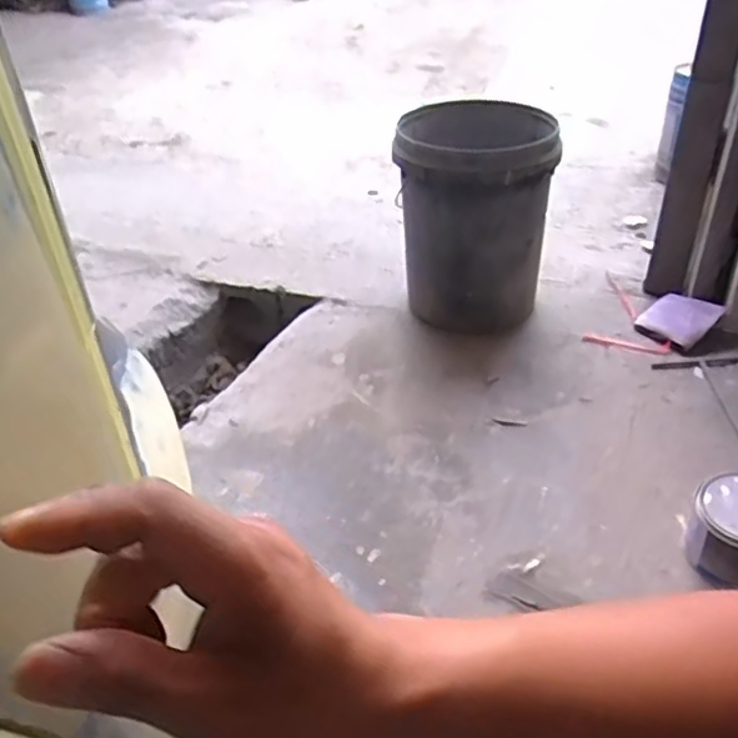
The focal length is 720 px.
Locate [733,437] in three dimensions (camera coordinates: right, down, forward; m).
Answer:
(0.600, 0.113, 1.153)

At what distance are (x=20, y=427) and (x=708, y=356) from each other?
129.4cm

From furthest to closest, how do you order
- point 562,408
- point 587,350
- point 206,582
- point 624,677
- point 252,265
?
1. point 252,265
2. point 587,350
3. point 562,408
4. point 624,677
5. point 206,582

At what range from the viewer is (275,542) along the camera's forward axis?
23.5 centimetres

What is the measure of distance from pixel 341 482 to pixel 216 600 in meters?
0.86

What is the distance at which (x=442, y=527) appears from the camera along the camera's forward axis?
1.03m

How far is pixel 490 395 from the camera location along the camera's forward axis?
1256 millimetres

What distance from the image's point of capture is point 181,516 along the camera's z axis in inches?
8.68

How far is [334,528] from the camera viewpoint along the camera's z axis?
1004 mm

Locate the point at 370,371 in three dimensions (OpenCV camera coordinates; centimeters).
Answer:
(0.3, 0.5, 133.2)

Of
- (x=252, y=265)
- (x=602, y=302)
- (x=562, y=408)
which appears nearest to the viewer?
(x=562, y=408)

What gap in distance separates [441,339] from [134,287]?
2.278 feet

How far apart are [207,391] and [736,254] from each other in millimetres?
1127

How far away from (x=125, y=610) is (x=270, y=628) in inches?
2.07

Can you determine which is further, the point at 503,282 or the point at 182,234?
the point at 182,234

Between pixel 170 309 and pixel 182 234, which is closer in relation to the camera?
pixel 170 309

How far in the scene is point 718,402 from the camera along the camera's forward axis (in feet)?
3.99

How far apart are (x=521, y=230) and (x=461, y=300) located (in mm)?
170

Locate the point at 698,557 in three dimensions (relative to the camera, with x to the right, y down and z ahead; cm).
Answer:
(43.0, 24.6, 91.4)

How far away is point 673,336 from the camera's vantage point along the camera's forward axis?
1395 millimetres

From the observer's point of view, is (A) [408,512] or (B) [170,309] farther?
(B) [170,309]

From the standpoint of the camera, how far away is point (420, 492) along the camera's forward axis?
107.8 cm

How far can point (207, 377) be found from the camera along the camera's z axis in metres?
1.62
